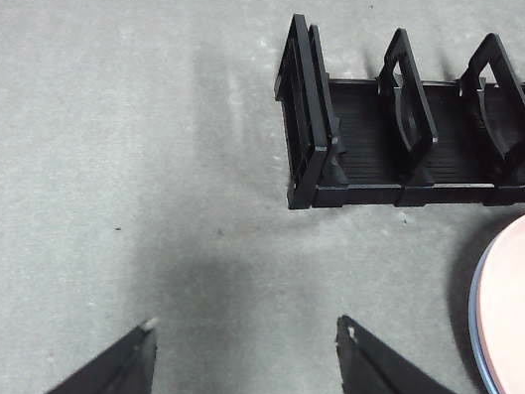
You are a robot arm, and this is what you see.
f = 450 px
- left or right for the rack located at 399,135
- Easy: right.
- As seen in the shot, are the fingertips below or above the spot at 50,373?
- In the shot, the fingertips are above the spot at 50,373.
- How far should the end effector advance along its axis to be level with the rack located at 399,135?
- 259 mm in the pointing direction.
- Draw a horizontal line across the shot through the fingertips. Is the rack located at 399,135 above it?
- Yes.
